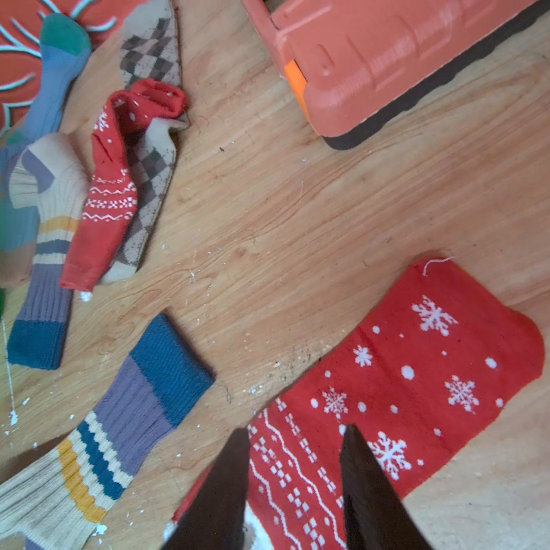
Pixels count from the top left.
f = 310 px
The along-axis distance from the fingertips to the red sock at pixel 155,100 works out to 26 cm.
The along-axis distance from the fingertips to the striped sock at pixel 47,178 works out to 28 cm.
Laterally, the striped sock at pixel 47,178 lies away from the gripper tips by 27 cm to the left.
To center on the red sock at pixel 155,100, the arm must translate left.
